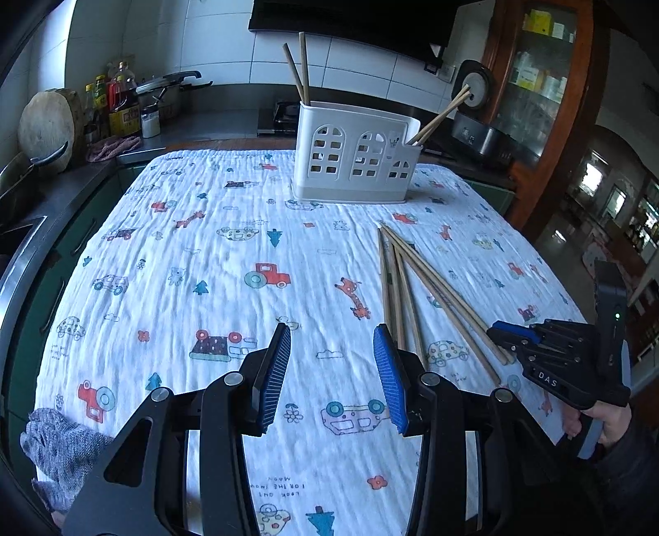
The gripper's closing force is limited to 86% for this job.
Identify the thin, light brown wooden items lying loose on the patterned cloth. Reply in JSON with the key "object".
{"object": "chopsticks"}
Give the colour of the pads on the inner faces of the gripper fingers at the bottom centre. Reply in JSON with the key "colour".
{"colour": "blue"}
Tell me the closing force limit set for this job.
86%
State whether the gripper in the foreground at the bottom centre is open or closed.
The gripper is open.
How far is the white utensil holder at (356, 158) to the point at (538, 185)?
Estimated: 1.035 meters.
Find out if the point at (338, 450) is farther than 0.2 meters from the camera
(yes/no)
no
